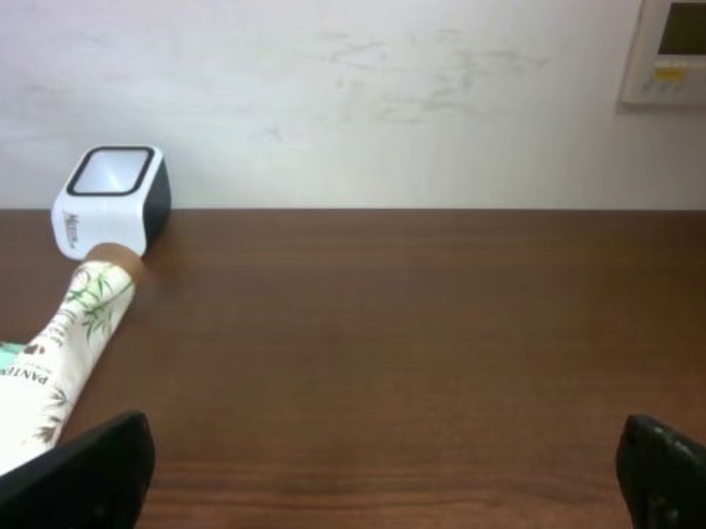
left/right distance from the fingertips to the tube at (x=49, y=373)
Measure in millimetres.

213 mm to the left.

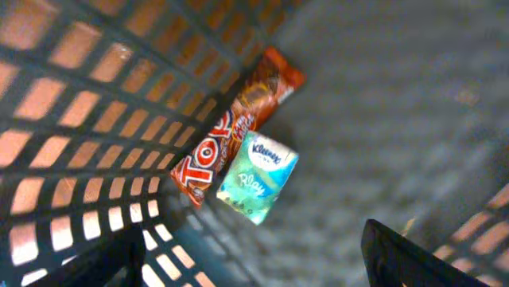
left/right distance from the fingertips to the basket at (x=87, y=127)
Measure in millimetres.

113 mm to the left.

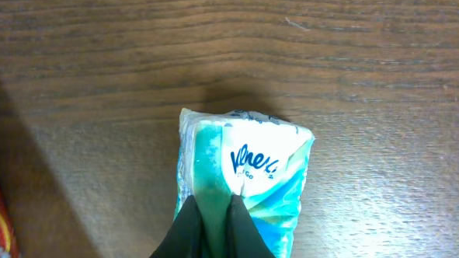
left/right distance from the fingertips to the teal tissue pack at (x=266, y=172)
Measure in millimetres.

20 mm to the right.

